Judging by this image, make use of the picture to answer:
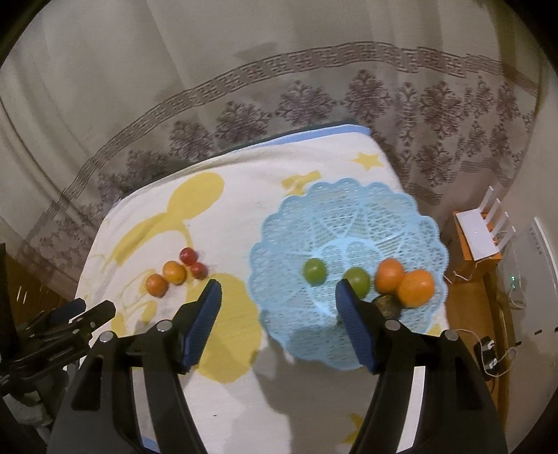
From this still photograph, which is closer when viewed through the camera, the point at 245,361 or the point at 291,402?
the point at 291,402

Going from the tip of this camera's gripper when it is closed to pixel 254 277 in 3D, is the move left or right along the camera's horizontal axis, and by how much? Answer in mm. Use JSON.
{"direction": "left", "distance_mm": 24}

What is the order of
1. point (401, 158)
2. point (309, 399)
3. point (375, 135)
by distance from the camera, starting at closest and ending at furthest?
point (309, 399)
point (401, 158)
point (375, 135)

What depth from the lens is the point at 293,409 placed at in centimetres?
17.4

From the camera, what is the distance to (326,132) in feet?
1.399

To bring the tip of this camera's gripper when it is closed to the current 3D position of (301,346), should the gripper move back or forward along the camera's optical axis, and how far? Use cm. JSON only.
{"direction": "forward", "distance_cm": 4.7}

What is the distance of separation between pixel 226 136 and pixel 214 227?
0.875 feet

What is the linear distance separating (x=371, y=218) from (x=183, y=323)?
0.814 feet

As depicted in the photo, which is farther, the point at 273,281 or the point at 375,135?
the point at 375,135

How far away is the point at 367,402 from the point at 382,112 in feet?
1.841

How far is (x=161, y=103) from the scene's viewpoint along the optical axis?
15.70 inches

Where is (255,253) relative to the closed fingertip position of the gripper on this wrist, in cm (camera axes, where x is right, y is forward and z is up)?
(-2.4, 10.8, 1.0)

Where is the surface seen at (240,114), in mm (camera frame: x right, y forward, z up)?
(-84, 446, 265)

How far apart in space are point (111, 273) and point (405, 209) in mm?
576

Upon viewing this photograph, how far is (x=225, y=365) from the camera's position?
0.745ft

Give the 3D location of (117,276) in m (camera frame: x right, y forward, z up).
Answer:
(-0.353, 0.373, -0.105)

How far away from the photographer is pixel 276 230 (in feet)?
0.850

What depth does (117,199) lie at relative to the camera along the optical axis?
628 millimetres

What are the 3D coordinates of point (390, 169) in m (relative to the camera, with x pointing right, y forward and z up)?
(0.192, 0.317, 0.100)

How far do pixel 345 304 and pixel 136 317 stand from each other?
377 millimetres

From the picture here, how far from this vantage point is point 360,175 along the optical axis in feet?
1.037

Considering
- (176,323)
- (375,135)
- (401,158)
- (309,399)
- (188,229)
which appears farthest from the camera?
(375,135)

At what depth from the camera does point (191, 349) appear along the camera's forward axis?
0.070 m

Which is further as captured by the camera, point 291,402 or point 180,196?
point 180,196

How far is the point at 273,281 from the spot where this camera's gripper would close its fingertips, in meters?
0.112

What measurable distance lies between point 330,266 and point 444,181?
47.0 cm

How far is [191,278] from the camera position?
320 mm
